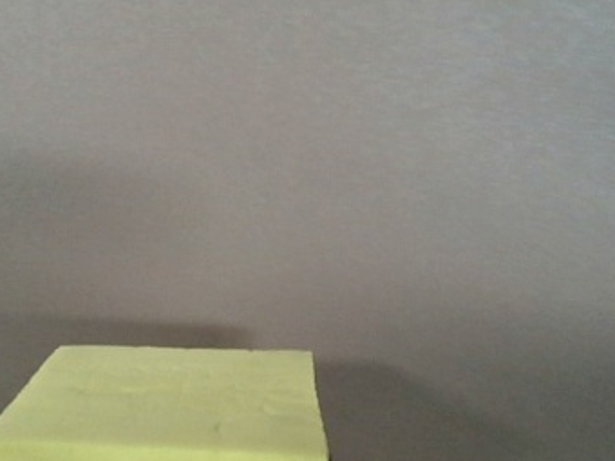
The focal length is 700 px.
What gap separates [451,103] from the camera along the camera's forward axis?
20.7cm

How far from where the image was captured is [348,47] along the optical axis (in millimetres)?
203

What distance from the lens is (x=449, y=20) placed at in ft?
0.67

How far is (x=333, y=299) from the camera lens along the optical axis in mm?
212

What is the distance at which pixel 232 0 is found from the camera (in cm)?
19.9

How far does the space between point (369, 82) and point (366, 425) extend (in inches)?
4.05

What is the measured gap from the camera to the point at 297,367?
0.16 m

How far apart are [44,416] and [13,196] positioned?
102 mm

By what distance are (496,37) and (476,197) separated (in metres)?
0.04

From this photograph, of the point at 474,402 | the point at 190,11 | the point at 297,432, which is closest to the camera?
the point at 297,432

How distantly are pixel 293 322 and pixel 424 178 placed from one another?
0.06 metres

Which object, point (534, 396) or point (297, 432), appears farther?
point (534, 396)

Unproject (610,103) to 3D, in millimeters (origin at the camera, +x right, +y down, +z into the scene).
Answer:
(84, -36, 209)

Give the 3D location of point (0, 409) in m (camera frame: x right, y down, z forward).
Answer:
(-0.098, 0.057, 0.213)

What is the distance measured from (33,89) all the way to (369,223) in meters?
0.11

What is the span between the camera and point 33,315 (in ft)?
0.69

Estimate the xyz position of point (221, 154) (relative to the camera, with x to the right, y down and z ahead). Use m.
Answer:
(-0.026, -0.022, 0.205)

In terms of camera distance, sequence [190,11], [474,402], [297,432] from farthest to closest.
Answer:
[474,402] > [190,11] > [297,432]

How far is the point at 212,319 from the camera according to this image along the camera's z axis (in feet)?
0.69

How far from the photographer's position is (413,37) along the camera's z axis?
20.4cm

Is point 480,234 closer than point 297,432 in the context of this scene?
No

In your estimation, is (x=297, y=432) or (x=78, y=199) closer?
(x=297, y=432)
